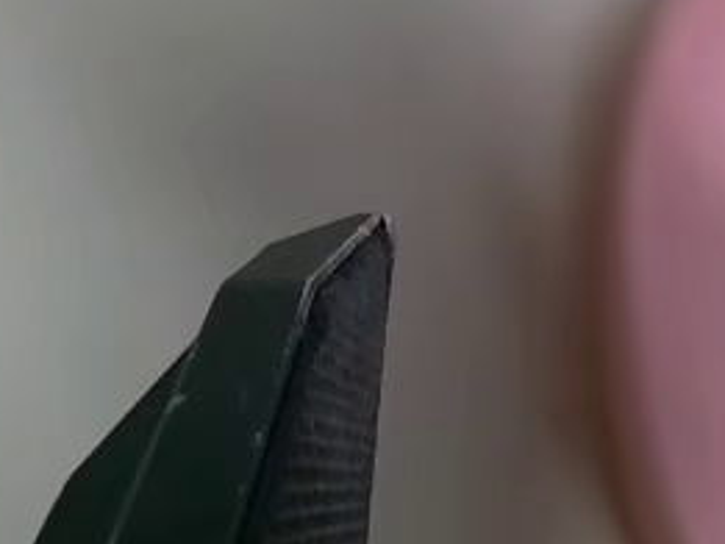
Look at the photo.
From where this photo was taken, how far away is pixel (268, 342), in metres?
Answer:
Roughly 0.074 m
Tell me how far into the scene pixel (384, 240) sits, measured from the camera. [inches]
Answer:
Roughly 4.5 in
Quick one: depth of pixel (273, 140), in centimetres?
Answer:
Roughly 14.0 cm
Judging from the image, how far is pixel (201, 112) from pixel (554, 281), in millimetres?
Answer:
Roughly 51 mm
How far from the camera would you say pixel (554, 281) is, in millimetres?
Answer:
Roughly 146 mm
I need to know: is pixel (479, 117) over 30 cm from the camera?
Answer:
No
